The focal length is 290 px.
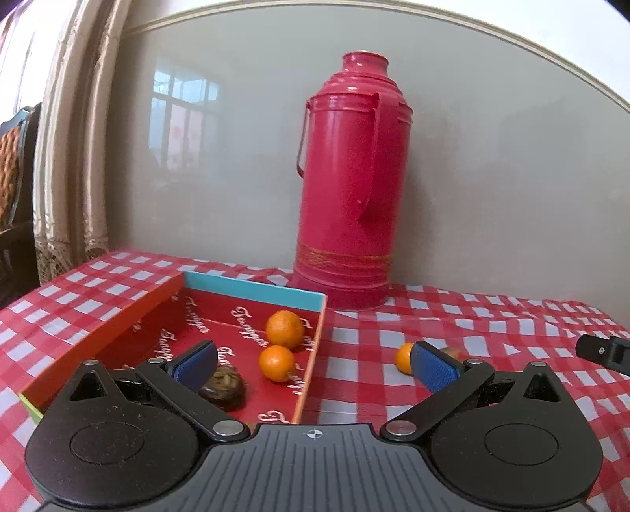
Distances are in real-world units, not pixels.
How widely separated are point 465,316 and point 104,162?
2.508 feet

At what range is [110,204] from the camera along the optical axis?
57.0cm

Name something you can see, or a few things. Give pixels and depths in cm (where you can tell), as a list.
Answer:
- checkered tablecloth (492,315)
- red box (252,290): 31.3 cm
- dark wrinkled fruit (223,388): 20.1 cm
- red thermos (349,189): 34.9 cm

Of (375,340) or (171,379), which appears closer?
(171,379)

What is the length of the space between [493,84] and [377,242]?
1.356 feet

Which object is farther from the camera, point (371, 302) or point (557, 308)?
point (557, 308)

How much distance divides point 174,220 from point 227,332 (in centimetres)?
36.2

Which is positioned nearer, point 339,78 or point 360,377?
point 360,377

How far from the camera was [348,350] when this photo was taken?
311 mm

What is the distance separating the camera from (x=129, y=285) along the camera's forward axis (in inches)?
15.25

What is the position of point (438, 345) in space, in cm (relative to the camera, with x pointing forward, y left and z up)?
(33.2, -15.2, -9.0)

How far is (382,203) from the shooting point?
1.154 feet

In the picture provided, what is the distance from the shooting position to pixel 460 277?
521mm

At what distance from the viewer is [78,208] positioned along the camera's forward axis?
48.6cm

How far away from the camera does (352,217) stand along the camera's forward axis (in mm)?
359

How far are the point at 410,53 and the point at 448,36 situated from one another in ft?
0.319

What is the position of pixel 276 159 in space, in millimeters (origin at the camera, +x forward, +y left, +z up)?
(502, 69, 204)

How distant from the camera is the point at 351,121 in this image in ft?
1.059
